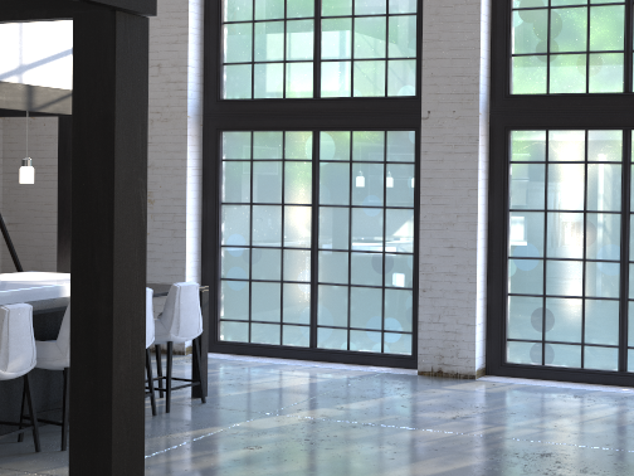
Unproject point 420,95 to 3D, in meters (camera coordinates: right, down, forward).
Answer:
(0.95, -1.31, 10.15)

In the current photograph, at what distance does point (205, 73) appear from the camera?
1124 cm

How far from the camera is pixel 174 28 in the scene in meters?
11.1

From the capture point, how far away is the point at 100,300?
134 inches

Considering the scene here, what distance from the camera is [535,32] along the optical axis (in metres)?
9.66

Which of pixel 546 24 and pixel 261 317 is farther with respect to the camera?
pixel 261 317

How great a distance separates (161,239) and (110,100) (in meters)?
7.95

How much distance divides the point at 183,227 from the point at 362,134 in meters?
2.03

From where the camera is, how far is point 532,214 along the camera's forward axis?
9.74 m

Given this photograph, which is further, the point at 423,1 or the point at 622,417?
the point at 423,1

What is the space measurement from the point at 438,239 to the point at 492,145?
0.97 m

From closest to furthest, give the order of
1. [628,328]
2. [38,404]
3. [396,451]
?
[396,451] < [38,404] < [628,328]

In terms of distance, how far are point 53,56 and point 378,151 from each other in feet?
10.2

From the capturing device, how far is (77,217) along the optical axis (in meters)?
3.43

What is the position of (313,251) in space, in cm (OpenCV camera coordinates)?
(-2, 12, 1077)

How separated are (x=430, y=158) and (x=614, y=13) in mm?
2032

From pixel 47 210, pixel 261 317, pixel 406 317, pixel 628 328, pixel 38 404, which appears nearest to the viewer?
pixel 38 404

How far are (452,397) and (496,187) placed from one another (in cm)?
202

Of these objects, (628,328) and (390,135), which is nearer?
(628,328)

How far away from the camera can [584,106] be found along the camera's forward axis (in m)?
9.42

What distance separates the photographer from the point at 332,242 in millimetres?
10702

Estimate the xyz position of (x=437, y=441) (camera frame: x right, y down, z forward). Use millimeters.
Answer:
(797, 1346, 7391)

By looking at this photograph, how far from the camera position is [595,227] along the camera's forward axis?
9471mm
